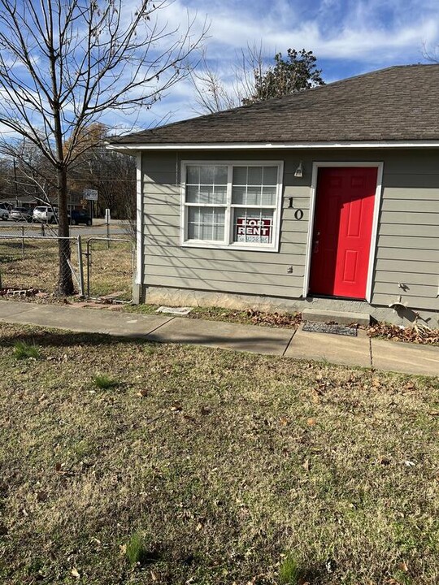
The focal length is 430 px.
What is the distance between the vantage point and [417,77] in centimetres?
866

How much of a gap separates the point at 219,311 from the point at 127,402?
371cm

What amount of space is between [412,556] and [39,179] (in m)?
9.25

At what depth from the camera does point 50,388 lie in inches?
170

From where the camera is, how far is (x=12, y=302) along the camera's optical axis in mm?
8078

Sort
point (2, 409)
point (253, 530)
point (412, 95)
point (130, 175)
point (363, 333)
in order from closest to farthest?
point (253, 530) < point (2, 409) < point (363, 333) < point (412, 95) < point (130, 175)

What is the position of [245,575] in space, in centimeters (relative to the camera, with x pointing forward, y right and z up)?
(220, 13, -145)

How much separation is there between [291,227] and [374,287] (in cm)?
165

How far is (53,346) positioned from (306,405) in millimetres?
3382

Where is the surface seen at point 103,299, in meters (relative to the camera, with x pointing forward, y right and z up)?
(8.40, -2.26, -0.13)

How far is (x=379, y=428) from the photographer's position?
3680 mm

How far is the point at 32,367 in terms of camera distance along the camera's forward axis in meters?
4.88

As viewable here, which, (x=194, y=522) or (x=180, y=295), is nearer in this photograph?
(x=194, y=522)

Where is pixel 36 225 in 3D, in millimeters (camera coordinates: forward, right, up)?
(38312, -16221, 5961)

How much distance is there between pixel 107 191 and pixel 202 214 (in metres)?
34.0

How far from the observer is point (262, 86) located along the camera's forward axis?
69.8 ft

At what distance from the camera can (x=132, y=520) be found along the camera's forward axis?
2568 millimetres

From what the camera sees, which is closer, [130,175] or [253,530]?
[253,530]

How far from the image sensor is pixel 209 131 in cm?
743

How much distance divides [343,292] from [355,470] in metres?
4.53

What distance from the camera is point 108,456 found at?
3.21m

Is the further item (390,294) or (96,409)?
(390,294)

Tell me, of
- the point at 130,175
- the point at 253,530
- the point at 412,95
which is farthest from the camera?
the point at 130,175
